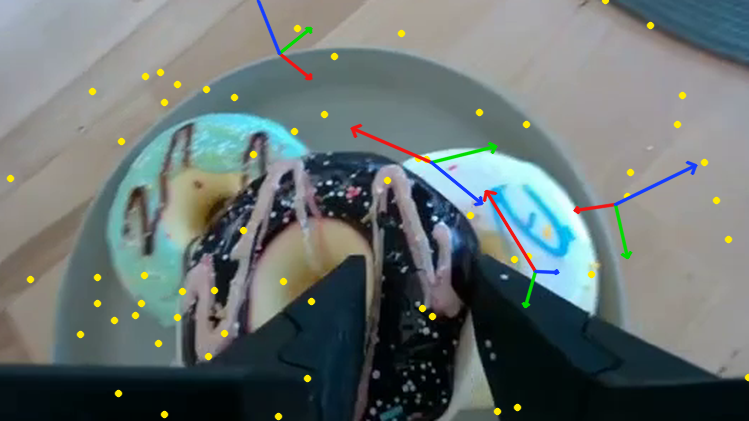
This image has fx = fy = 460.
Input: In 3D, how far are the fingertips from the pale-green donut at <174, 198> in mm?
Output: 94 millimeters
